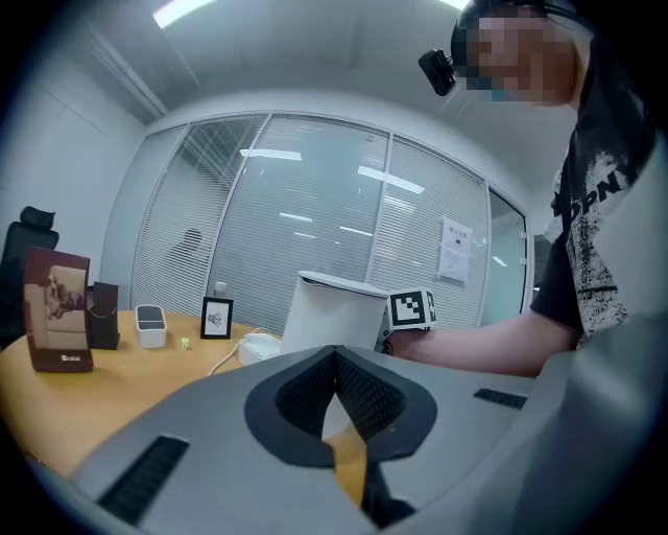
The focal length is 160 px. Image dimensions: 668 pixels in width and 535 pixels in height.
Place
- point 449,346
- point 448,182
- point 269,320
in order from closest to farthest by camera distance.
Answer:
1. point 449,346
2. point 269,320
3. point 448,182

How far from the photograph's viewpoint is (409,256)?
1039 millimetres

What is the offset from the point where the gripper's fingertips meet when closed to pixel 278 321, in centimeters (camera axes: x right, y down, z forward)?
(-36.9, 29.1, 86.9)

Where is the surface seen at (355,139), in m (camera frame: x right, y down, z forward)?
(0.184, -1.065, 1.074)

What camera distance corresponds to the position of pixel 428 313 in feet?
0.717

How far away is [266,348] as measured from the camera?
424mm

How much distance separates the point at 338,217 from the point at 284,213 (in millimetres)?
370

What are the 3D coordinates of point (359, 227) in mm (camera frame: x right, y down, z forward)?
(179, -282, 1034)

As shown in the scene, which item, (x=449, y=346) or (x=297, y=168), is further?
(x=297, y=168)

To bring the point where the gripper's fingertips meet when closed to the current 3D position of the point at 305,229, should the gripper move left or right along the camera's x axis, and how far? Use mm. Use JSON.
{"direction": "left", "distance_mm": 191}

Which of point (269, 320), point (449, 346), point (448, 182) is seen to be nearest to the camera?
point (449, 346)

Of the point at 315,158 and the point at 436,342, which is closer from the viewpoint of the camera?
the point at 436,342

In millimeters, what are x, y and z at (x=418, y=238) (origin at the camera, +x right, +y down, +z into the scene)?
(616, -219, 1050)

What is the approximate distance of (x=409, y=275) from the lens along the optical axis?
103.1 cm

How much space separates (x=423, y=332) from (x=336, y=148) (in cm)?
134.3

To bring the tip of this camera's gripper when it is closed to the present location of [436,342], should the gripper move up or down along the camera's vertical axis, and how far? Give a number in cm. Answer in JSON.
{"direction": "down", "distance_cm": 6.5}

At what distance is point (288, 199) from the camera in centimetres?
102.1

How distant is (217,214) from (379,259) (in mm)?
1221

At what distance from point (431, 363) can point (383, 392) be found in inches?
8.74

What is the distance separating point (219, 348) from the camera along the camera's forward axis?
430mm

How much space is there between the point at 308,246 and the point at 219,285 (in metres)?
0.597

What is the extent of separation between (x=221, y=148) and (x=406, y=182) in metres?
1.612

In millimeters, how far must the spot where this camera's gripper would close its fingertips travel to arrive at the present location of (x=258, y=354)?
398

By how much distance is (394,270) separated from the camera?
40.47 inches

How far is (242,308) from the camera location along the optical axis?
0.971 m

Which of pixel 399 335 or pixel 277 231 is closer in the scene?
pixel 399 335

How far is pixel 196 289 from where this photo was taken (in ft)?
3.144
